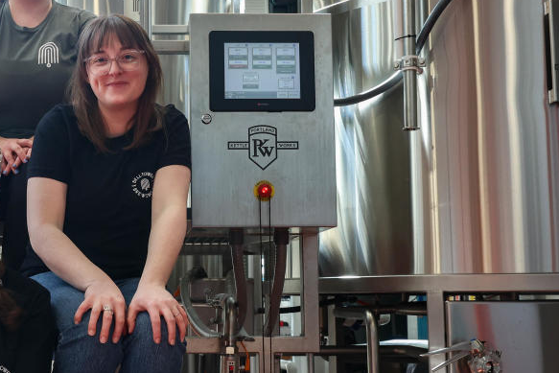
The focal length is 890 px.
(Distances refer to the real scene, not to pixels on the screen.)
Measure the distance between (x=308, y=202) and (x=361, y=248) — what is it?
0.65 metres

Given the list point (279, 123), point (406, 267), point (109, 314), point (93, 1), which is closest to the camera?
point (109, 314)

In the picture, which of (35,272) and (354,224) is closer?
(35,272)

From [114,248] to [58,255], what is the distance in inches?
7.0

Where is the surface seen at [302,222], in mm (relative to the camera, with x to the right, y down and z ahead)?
(57, 94, 2301)

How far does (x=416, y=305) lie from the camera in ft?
9.87

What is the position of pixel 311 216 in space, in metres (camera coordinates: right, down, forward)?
(0.08, 0.08, 2.30)

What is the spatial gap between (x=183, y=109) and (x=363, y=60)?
1268 mm

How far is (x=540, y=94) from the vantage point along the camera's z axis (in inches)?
105

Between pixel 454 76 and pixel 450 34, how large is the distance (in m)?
0.13

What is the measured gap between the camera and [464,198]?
2677 mm

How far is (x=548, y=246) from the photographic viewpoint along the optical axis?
8.60 ft

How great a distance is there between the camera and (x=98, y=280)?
183 centimetres

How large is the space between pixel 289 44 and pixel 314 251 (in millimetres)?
553

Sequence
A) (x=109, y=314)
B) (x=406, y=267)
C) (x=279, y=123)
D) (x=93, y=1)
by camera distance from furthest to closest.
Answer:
(x=93, y=1) → (x=406, y=267) → (x=279, y=123) → (x=109, y=314)

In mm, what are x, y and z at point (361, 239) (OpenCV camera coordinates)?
(260, 170, 2903)

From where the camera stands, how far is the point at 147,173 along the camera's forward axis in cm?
211

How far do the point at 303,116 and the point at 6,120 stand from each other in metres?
0.86

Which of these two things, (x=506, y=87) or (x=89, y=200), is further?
(x=506, y=87)

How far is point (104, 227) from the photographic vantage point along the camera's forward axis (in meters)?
2.05

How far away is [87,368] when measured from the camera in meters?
1.73

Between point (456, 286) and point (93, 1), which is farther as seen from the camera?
point (93, 1)

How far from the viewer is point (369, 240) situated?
2882 mm
